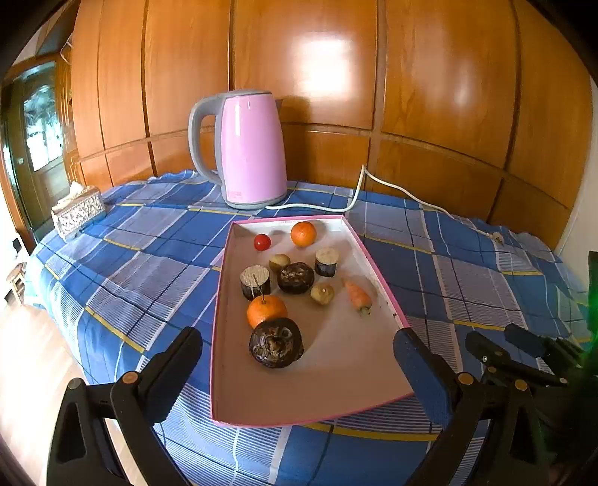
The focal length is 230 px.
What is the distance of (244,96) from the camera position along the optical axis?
1.084ft

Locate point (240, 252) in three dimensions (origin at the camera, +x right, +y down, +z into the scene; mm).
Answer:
(-85, -12, 341)

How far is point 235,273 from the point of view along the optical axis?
0.30 metres

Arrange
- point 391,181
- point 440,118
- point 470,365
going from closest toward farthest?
1. point 470,365
2. point 440,118
3. point 391,181

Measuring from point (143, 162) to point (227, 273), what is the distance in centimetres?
77.7

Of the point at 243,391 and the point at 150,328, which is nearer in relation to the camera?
the point at 243,391

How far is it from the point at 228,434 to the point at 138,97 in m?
0.98

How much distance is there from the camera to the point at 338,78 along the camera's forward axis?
412 mm

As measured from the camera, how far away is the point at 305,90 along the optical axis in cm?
45.0

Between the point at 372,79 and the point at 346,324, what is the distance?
0.53 meters

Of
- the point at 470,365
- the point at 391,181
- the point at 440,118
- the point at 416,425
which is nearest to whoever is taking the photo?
the point at 416,425

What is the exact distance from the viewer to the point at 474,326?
0.781ft

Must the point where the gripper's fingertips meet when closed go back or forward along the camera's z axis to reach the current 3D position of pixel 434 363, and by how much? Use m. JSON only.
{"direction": "back", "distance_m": 0.059}

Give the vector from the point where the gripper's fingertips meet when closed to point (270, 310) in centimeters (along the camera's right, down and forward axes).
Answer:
(-2.6, 1.4, 8.7)

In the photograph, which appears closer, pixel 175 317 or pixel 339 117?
pixel 175 317

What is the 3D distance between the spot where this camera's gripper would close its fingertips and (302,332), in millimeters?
112

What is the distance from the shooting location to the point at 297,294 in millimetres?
274

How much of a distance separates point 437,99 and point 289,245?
493mm

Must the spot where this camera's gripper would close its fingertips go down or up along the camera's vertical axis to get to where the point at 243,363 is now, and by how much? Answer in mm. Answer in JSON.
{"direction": "down", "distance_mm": 66}

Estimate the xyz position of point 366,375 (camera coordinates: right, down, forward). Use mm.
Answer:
(67, 111, 194)

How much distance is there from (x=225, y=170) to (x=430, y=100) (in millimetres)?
498

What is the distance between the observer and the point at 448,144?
16.58 inches

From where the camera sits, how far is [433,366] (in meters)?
0.07

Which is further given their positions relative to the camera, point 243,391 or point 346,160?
point 346,160

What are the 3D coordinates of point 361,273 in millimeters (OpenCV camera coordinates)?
(89, 18, 308)

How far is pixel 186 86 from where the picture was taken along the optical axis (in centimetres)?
49.3

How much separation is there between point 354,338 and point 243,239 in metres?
0.23
